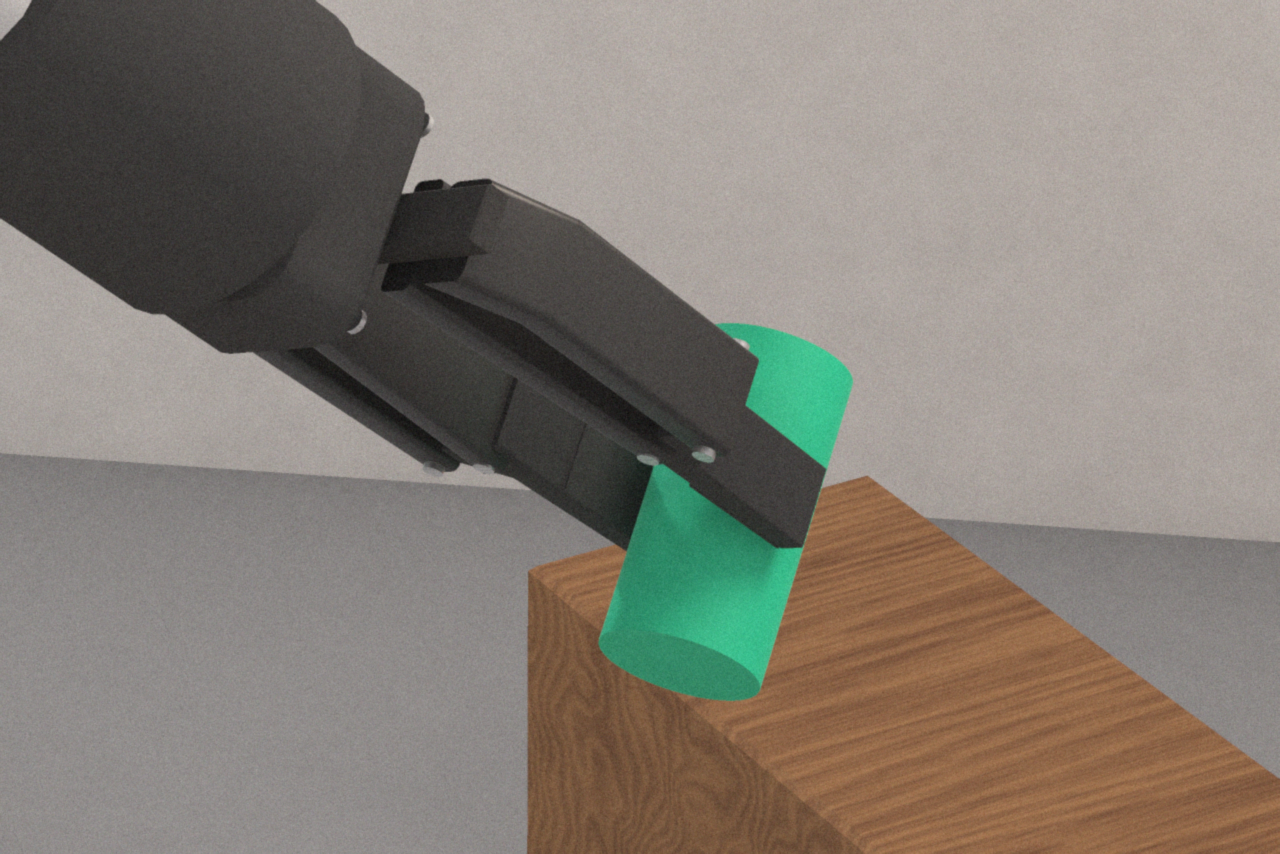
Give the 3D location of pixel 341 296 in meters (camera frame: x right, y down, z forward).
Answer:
(-0.056, -0.025, 0.992)

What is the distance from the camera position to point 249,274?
0.977 m

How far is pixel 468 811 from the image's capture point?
3.016m

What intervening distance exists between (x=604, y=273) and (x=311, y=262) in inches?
2.36

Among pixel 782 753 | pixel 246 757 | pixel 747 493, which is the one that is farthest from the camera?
pixel 246 757

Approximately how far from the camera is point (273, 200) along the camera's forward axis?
0.969 metres

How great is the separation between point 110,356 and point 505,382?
90.70 inches

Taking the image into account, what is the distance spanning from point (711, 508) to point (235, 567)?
7.249 feet

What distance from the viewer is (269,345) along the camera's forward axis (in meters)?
1.005

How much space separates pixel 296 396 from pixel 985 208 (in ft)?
1.516

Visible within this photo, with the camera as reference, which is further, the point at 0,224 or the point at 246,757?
the point at 0,224

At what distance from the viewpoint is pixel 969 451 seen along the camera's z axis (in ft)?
10.878

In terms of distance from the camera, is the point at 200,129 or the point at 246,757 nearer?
the point at 200,129

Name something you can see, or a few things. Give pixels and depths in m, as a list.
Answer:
- cylinder (710,563): 1.075 m

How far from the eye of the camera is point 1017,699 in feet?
8.732

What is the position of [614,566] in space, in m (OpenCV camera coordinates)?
(-0.013, 0.074, 2.781)

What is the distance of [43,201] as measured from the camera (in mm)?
958

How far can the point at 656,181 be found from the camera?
3.259m
